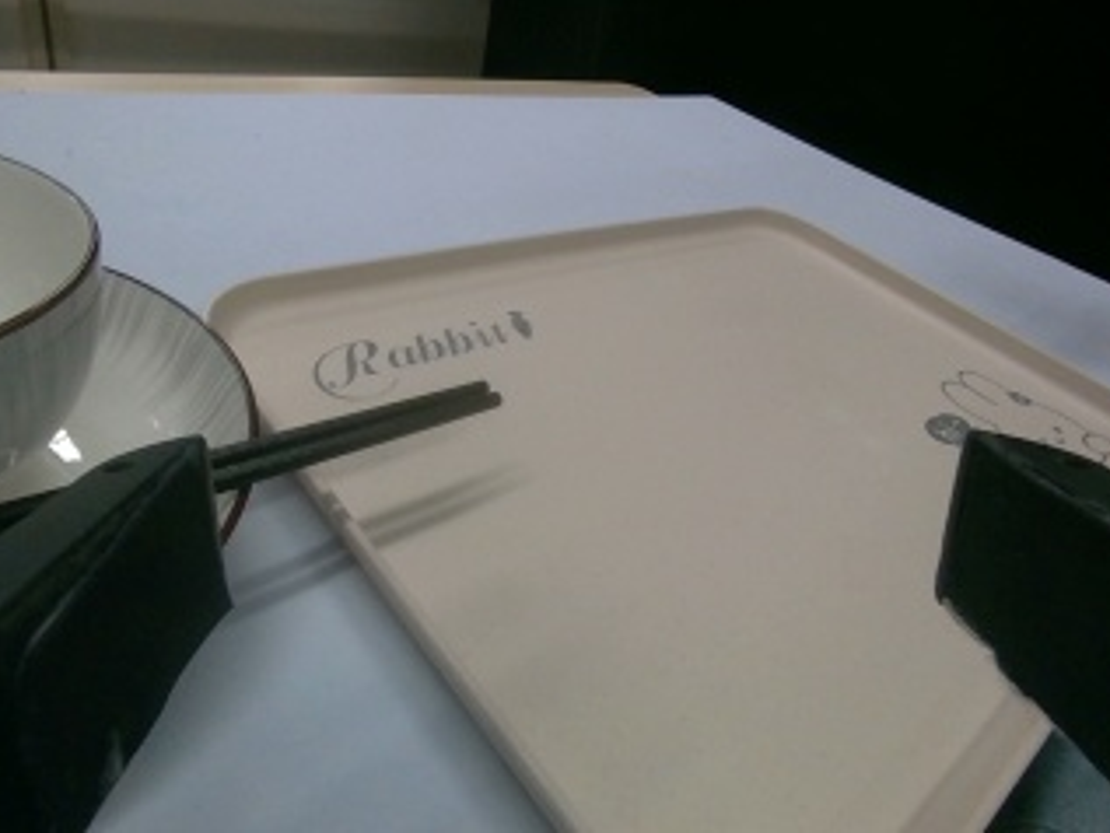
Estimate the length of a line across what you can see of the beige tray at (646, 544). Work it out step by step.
Real size ≈ 28.2 cm
Edges: (251, 284), (1044, 724)
Size in pixels = √((1044 − 251)² + (724 − 284)²) = 907 px
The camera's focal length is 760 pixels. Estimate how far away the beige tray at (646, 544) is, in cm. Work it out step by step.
Depth = focal length × real size ÷ size in pixels = 760 × 28.2 ÷ 907 = 23.6 cm
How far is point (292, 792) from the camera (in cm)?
15.5
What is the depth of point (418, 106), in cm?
51.9
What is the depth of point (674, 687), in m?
0.19
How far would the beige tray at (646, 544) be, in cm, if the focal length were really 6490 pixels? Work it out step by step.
Depth = focal length × real size ÷ size in pixels = 6490 × 28.2 ÷ 907 = 201.8 cm
